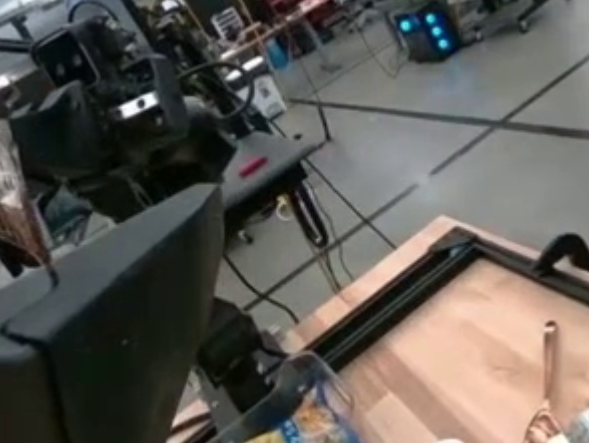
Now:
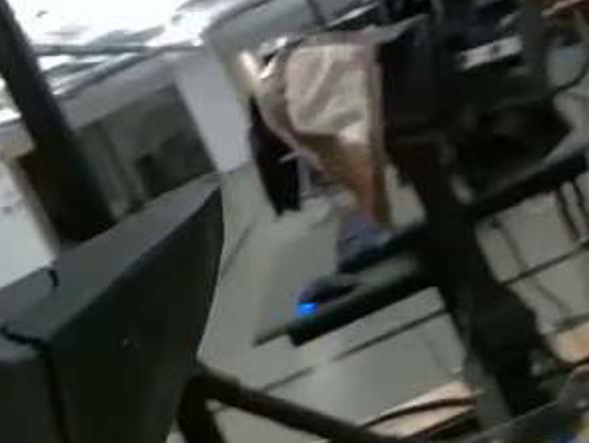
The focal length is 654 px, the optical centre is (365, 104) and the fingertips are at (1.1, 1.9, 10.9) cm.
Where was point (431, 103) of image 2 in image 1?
[95, 155]
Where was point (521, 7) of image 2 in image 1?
[154, 66]
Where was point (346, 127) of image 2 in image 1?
[4, 196]
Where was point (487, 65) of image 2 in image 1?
[139, 115]
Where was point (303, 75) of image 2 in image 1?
out of view
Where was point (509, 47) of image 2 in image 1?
[150, 100]
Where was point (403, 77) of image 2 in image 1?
[66, 136]
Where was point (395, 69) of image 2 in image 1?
[56, 131]
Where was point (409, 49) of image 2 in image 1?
[68, 111]
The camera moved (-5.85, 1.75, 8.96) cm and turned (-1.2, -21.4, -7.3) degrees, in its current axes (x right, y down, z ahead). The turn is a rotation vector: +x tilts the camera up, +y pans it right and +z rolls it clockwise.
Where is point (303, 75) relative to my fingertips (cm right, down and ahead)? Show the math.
Same point in image 1: out of view, so can't triangulate
Depth ≈ 31.6 cm
Right of the camera = (x - centre x) * depth / focal length = (303 - 365) * 31.6 / 654 = -3.0 cm
Down from the camera = (y - centre y) * depth / focal length = (75 - 104) * 31.6 / 654 = -1.4 cm
Offset = (right, down, depth) - fingertips = (-3.0, -1.4, 31.6) - (1.1, 1.9, 10.9) = (-4.1, -3.3, 20.7) cm
Between the fingers? no
